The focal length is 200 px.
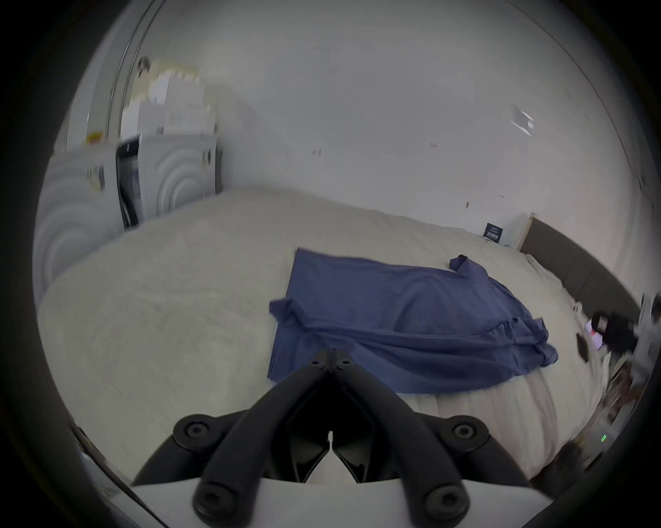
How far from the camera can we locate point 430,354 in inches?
9.27

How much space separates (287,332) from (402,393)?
16.5 cm

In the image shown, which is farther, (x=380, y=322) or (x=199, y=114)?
(x=199, y=114)

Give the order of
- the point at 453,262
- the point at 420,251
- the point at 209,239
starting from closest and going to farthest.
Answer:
the point at 209,239, the point at 453,262, the point at 420,251

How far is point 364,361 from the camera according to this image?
0.218 meters

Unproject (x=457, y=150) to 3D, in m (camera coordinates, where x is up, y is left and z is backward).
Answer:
(0.672, -0.742, -0.862)

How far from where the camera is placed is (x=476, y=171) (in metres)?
0.899

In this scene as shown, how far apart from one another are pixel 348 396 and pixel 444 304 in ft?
1.157

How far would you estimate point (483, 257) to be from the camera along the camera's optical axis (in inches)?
26.93

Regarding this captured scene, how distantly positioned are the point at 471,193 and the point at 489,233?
34.7cm

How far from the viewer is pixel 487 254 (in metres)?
0.731

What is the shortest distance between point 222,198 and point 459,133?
1.301m

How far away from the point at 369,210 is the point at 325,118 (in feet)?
1.883

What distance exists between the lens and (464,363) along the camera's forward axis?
223 millimetres

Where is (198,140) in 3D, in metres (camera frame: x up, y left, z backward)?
(0.620, 0.660, -0.692)

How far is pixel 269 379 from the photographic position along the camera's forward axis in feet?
0.606

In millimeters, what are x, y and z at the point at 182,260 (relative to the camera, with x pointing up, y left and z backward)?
(8, 299, -321)

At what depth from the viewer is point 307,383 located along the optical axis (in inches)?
2.91

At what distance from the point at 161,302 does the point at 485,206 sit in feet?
5.120

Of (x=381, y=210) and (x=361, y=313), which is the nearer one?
(x=361, y=313)

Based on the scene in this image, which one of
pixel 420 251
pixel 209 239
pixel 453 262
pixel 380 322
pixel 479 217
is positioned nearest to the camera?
pixel 380 322

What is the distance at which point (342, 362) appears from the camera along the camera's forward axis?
91mm

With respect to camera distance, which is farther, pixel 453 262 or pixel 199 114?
pixel 199 114
